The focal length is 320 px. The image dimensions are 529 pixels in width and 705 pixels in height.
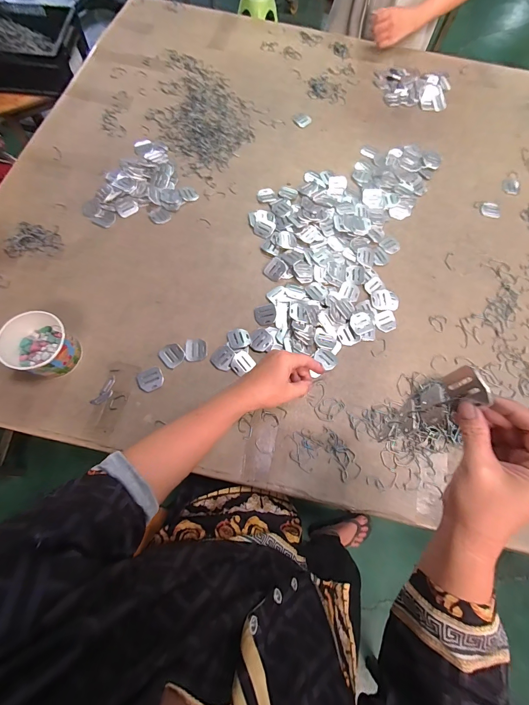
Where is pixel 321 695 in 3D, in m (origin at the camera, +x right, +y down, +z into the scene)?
(0.046, 0.279, 0.257)

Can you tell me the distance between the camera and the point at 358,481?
0.493m

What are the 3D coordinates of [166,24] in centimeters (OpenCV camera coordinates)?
(-28.9, -97.0, 93.4)

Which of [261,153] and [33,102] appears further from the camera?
[33,102]

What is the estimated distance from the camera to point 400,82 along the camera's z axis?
0.843 m

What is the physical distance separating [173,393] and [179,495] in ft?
0.635

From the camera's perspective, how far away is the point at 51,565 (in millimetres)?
208

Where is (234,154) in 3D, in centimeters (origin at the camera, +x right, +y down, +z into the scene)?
(-7.0, -46.0, 73.3)

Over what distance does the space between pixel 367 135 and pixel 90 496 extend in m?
0.924

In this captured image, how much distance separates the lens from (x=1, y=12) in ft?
3.342

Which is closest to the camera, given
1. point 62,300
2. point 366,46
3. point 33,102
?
point 62,300

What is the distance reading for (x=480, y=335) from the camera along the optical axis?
59.0cm

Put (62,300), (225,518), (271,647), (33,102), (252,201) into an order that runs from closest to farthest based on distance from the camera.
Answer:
(271,647) → (225,518) → (62,300) → (252,201) → (33,102)

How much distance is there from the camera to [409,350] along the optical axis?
0.576 meters

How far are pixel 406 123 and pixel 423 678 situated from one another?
41.20 inches

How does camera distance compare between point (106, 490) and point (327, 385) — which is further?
point (327, 385)

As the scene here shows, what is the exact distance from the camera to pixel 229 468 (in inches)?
19.25

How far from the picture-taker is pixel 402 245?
0.658 m

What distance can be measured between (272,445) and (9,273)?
1.916 ft

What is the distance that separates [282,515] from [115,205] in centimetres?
68.1

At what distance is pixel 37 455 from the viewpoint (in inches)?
47.79

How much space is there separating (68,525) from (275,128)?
2.855ft

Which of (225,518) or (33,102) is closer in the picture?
(225,518)
